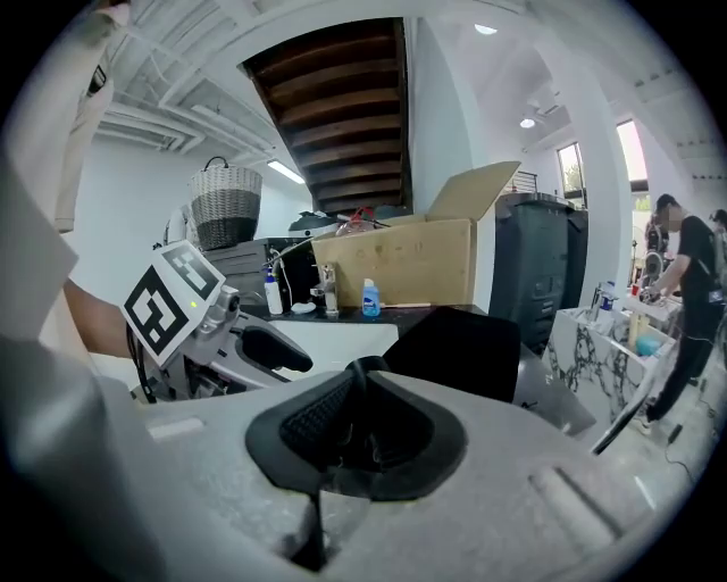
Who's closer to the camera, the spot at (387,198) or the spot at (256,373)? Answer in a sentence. That would be the spot at (256,373).
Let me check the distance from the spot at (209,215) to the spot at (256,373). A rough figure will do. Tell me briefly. About 0.95 m.
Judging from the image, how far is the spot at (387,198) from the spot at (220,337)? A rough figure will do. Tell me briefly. Approximately 2.56 m.
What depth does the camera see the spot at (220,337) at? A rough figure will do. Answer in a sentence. It's roughly 0.13 m from the lens.
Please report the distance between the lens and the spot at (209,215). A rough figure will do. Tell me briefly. Somewhere near 0.65 m.
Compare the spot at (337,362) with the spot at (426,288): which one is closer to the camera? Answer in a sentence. The spot at (337,362) is closest.
